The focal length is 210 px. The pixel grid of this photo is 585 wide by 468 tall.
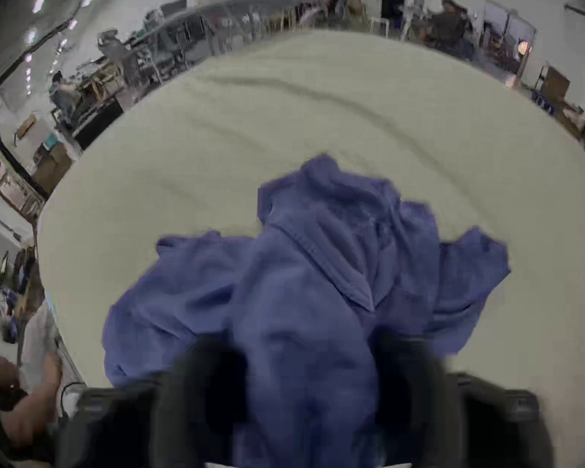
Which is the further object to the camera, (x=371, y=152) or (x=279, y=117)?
(x=279, y=117)

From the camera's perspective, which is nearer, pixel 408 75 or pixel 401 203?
pixel 401 203

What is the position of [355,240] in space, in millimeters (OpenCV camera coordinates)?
(52, 5, 169)

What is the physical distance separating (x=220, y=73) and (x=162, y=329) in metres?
0.580

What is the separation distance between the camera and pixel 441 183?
19.0cm

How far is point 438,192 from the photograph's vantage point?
0.607 ft

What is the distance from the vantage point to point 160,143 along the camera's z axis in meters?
0.284

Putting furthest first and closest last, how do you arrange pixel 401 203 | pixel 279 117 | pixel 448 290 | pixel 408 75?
pixel 408 75
pixel 279 117
pixel 401 203
pixel 448 290

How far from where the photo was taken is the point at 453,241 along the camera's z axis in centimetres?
15.9

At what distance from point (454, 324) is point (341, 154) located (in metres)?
0.206

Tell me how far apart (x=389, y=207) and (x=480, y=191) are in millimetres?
143

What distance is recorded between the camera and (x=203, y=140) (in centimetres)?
26.5

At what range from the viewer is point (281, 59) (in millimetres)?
441

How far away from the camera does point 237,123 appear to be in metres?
0.278

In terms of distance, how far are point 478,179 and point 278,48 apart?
0.702 meters

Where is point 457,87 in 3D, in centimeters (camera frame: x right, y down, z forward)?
(43.0, -39.3, 34.9)

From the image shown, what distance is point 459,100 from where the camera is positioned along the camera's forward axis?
30.3cm

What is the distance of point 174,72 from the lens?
2010mm

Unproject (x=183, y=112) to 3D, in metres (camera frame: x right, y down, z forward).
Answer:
(-0.216, -0.235, 0.333)

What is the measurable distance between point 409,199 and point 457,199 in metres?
0.064

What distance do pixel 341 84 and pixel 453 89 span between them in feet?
1.027

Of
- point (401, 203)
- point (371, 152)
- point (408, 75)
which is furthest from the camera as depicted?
point (408, 75)

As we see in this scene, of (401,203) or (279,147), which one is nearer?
(401,203)
